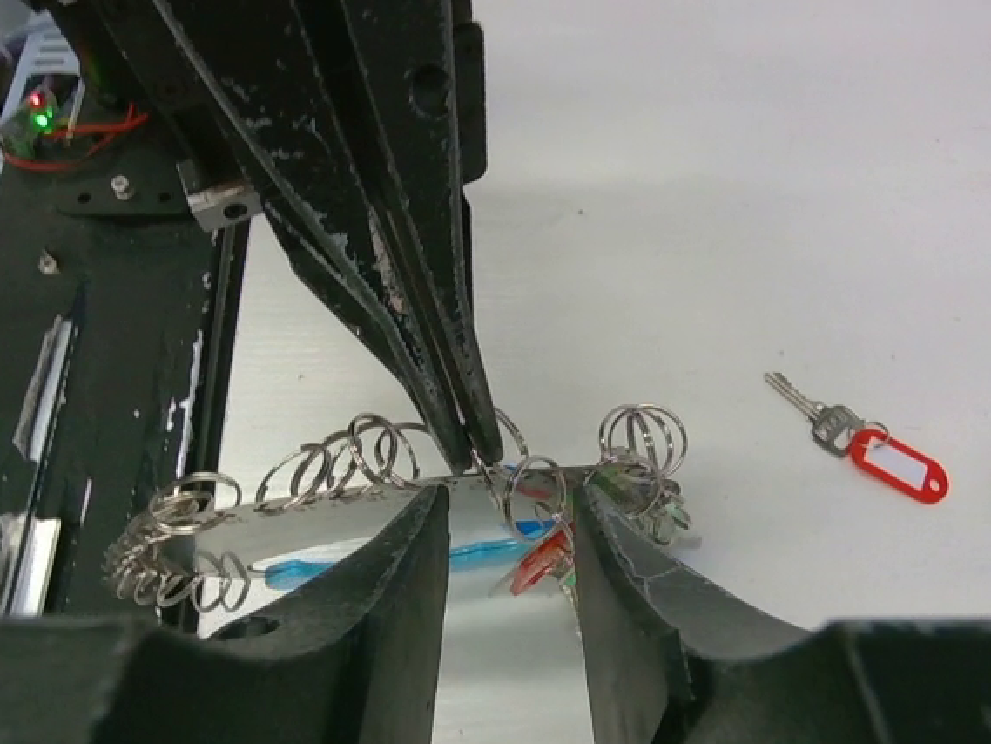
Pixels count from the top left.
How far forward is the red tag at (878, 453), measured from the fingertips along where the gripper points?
10.5 centimeters
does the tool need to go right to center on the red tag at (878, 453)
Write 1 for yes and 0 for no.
1
